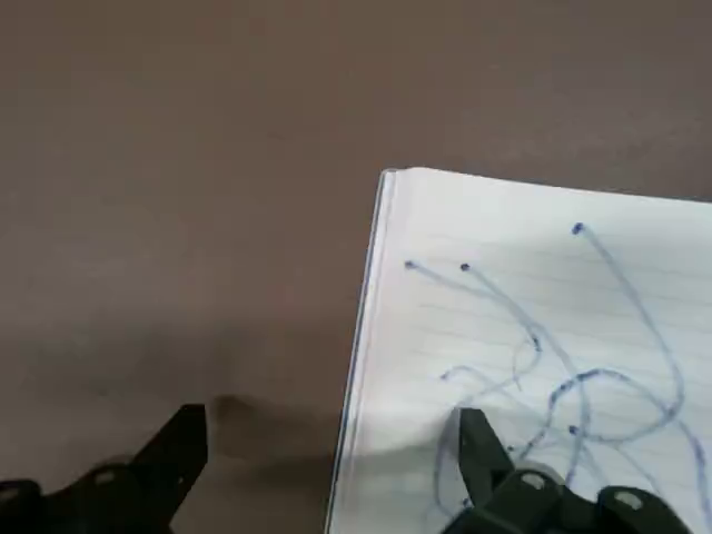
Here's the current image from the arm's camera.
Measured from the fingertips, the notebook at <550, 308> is 83 millimetres away.
